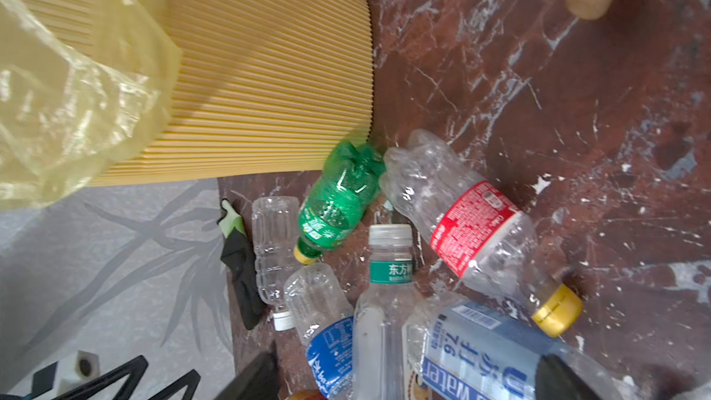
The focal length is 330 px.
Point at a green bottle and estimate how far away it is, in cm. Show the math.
Location: (343, 192)
Endpoints: (310, 190), (362, 217)
Size in pixels = √((362 - 310)² + (217 - 190)²) = 59 px
True size ≈ 5.7 cm
Distance from the camera = focal length · true size / size in pixels = 330 · 5.7 / 59 = 31.9 cm
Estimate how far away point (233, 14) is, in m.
0.250
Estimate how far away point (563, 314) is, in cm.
19.8
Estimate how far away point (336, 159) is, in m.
0.315
